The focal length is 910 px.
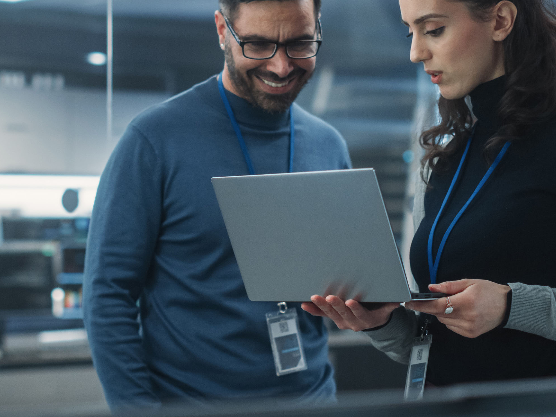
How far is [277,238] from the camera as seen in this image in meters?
1.42

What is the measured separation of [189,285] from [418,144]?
0.50 metres

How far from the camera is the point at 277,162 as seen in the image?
180 cm

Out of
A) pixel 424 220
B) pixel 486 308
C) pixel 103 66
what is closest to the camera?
pixel 486 308

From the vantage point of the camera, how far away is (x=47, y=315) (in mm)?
3430

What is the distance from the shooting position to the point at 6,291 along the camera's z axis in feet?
11.0

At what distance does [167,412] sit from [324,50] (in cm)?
327

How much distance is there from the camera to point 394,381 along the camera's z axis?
3.66 meters

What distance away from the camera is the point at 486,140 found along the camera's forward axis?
57.8 inches

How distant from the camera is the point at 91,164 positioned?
11.4 ft

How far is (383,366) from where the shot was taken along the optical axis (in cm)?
368

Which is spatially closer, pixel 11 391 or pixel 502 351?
pixel 502 351

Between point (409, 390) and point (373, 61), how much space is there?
2.49m

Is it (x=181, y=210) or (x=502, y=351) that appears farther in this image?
(x=181, y=210)

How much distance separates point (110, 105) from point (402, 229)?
125 cm

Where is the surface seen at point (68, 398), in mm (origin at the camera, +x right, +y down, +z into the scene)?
(-845, 766, 3661)

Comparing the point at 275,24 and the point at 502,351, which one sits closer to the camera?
the point at 502,351

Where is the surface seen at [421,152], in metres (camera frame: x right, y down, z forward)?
(0.51, -0.20, 3.26)

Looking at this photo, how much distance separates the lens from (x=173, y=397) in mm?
1698

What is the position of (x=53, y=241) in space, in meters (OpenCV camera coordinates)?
(-0.84, 0.12, 3.39)

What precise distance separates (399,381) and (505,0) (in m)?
2.45

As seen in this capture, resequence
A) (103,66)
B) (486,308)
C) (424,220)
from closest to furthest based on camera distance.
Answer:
(486,308)
(424,220)
(103,66)

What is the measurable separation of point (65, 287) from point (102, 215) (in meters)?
1.84
